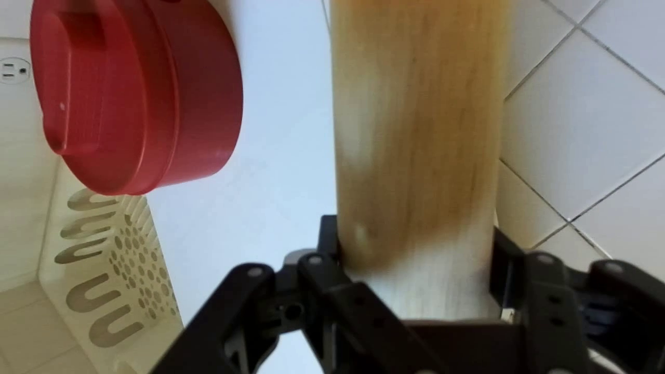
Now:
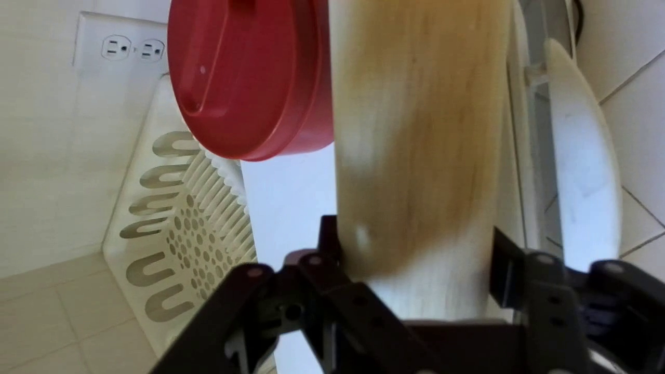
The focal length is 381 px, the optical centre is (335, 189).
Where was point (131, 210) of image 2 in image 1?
[63, 234]
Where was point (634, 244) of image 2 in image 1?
[540, 238]
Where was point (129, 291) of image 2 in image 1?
[71, 318]
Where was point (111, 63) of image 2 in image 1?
[11, 86]
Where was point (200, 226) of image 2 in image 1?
[141, 245]
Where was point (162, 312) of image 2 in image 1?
[109, 336]
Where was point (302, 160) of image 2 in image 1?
[198, 186]
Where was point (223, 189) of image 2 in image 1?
hidden
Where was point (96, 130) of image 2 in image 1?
[7, 156]
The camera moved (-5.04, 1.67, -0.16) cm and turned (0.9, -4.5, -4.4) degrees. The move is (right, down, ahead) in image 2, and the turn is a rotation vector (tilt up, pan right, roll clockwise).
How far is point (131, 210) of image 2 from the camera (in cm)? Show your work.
In image 1: (63, 234)
Lens distortion: small
With the camera's turn undone = (63, 234) rotated by (-0.9, 4.5, 4.4) degrees = (103, 219)
Shift in x = 103 - 131 = -28 px
Pixels from centre = 103 - 335 = -232 px
Depth = (focal length * move right - pixels from centre * move ahead) / shift = (381 * (-5.04) - (-232) * (-0.16)) / (-28) = (-1920.24 - 37.12) / (-28) = -1957.36 / (-28) = 69.9 cm
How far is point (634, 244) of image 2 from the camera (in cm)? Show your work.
In image 1: (540, 238)
Lens distortion: small
With the camera's turn undone = (540, 238) rotated by (-0.9, 4.5, 4.4) degrees = (576, 264)
Shift in x = 576 - 634 = -58 px
Pixels from centre = 576 - 335 = 241 px
Depth = (focal length * move right - pixels from centre * move ahead) / shift = (381 * (-5.04) - 241 * (-0.16)) / (-58) = (-1920.24 - (-38.56)) / (-58) = -1881.68 / (-58) = 32.4 cm
